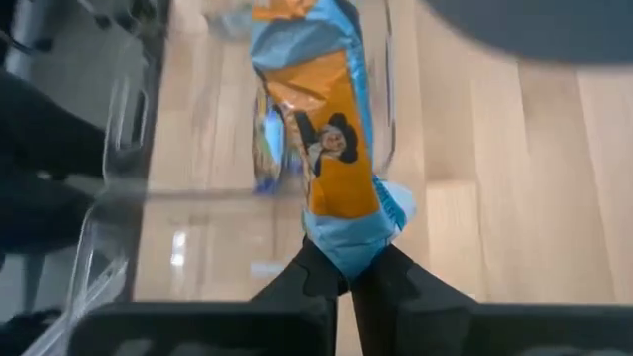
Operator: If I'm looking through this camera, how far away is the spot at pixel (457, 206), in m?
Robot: Approximately 0.30m.
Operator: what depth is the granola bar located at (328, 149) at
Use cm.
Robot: Approximately 7cm.
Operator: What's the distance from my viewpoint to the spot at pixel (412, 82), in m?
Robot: Approximately 0.34m.
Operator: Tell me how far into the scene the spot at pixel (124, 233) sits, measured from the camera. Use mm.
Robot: Approximately 387mm.
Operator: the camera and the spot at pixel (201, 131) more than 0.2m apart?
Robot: Yep.
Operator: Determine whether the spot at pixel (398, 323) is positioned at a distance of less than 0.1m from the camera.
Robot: Yep.
